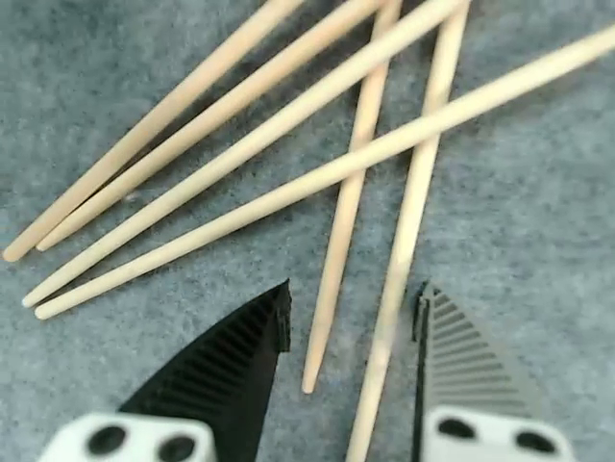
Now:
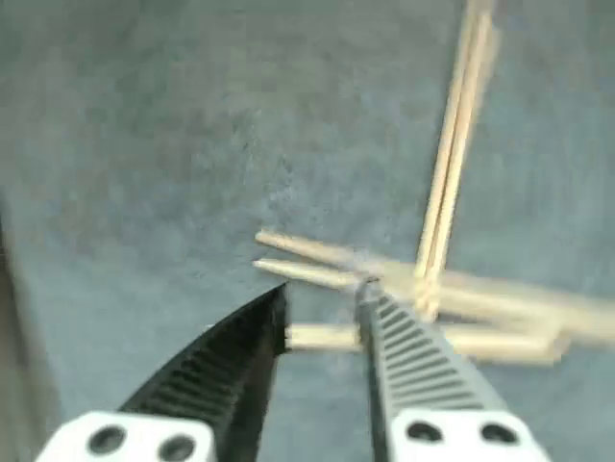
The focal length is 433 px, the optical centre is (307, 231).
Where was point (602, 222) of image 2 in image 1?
out of view
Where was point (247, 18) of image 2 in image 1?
out of view
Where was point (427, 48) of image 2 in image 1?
out of view
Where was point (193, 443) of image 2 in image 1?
on the gripper
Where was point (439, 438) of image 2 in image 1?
on the gripper
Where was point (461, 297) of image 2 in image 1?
hidden
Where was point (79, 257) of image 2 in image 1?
out of view
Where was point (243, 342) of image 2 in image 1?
on the gripper
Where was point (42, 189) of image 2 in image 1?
out of view
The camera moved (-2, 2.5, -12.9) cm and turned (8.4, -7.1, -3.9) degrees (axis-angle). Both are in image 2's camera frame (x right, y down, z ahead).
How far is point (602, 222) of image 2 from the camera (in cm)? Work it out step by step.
In image 1: out of view, so can't triangulate
Depth ≈ 19.7 cm
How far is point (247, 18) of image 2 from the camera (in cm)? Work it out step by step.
In image 1: out of view, so can't triangulate
Depth ≈ 24.7 cm
